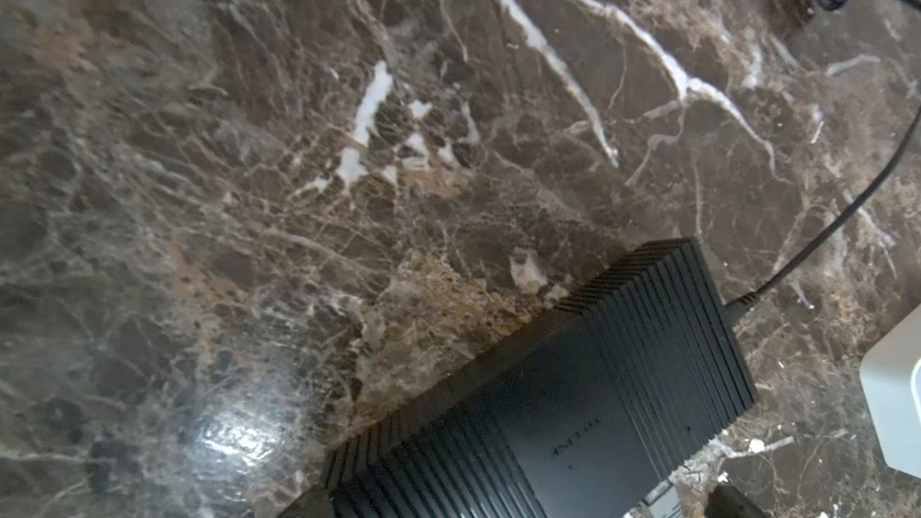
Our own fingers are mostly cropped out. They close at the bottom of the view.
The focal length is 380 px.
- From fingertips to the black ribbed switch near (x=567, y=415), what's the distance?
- Roughly 3.3 centimeters.
